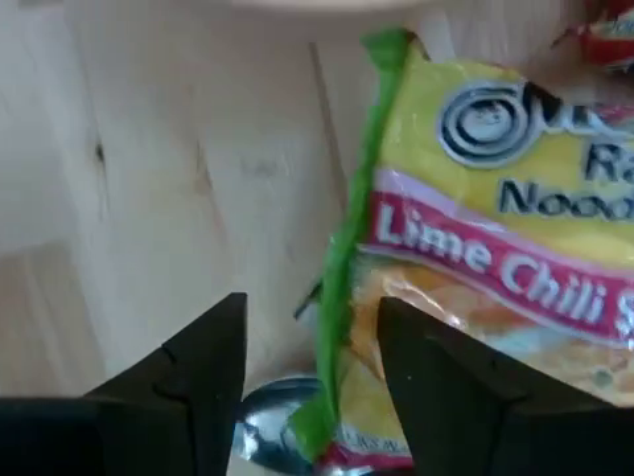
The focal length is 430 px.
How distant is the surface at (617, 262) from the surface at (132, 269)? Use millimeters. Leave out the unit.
134
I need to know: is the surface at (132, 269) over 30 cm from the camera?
No
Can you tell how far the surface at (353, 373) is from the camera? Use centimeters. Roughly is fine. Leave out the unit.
11
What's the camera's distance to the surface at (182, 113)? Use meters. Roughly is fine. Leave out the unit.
0.13
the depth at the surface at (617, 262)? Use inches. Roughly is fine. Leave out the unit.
4
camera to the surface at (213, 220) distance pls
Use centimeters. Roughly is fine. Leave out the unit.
14
